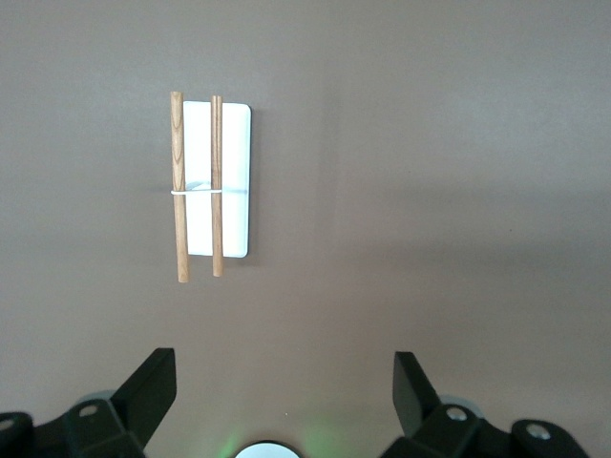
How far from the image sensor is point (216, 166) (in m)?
0.484

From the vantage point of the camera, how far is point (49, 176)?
590mm

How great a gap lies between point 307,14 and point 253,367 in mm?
578

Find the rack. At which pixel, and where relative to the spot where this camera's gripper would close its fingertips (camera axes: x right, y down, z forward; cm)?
(234, 182), offset (-10.6, -14.1, 41.7)

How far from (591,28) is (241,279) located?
64.2 cm

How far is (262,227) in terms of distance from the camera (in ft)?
1.972

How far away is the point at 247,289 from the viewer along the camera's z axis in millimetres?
625

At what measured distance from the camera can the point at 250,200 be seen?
59.2 cm

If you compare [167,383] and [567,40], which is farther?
[567,40]

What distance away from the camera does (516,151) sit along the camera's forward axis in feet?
1.852

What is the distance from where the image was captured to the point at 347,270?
613 millimetres

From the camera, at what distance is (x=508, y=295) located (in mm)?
615

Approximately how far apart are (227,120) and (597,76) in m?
0.549

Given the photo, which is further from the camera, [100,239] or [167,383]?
[100,239]

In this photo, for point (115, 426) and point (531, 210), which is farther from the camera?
point (531, 210)

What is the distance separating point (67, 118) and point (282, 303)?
448 mm

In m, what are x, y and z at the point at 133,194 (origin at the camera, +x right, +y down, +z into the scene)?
(-0.282, -0.063, 0.593)

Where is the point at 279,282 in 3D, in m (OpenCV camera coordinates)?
(-0.049, 0.083, 0.621)
